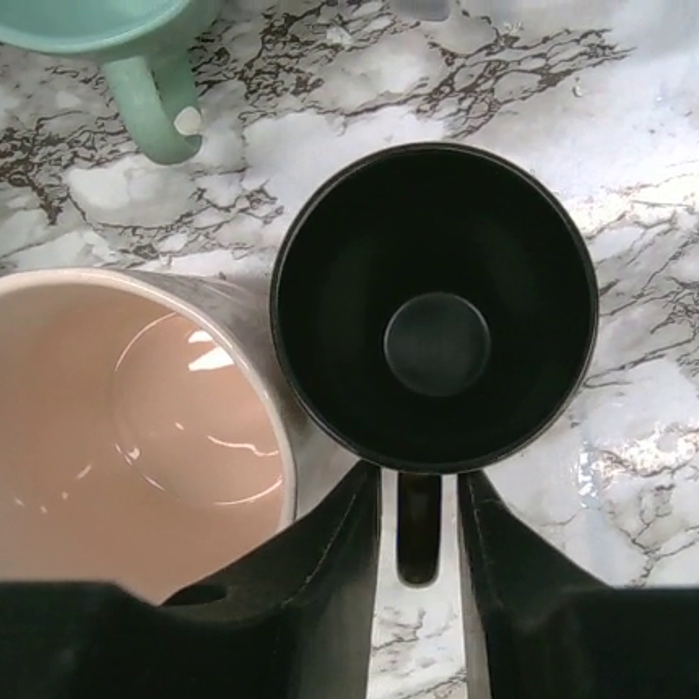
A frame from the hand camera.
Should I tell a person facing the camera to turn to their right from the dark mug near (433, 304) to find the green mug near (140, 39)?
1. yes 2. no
1.
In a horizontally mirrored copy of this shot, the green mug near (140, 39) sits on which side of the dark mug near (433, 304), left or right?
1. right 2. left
1.
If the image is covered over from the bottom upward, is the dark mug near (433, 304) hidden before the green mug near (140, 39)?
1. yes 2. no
1.
